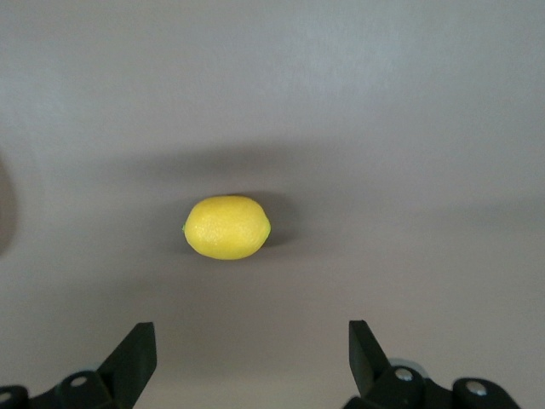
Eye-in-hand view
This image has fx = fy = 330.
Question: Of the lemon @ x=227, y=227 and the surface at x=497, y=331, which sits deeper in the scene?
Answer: The surface at x=497, y=331 is the more distant one.

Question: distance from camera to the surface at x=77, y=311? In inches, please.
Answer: The depth is 16.3 in.

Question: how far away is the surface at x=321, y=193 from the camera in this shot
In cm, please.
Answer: Its depth is about 35.6 cm.

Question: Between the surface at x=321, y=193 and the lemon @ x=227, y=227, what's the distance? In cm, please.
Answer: roughly 10.9 cm

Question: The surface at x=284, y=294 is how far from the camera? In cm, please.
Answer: Depth: 39.3 cm.

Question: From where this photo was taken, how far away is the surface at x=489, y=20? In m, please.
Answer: Roughly 0.301 m.

